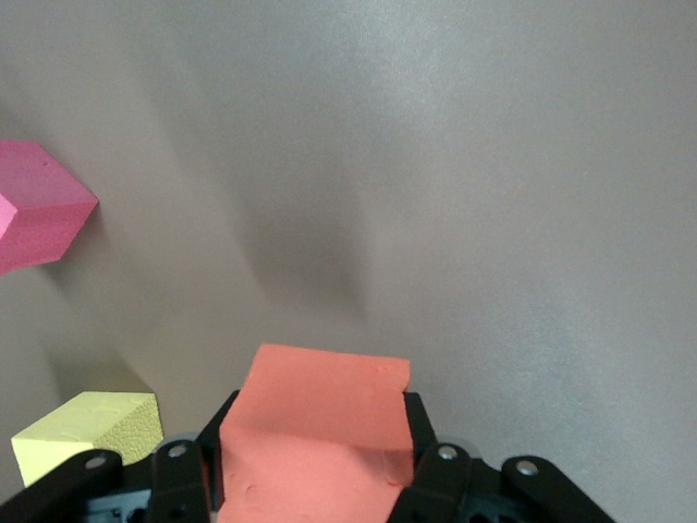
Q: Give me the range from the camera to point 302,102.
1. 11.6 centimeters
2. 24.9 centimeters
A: 2
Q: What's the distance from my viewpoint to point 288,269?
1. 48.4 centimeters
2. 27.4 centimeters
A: 2
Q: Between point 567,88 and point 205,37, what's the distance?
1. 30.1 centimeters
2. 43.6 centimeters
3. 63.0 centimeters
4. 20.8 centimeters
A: 4
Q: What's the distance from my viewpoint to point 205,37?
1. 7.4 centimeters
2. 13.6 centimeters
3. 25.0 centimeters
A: 3
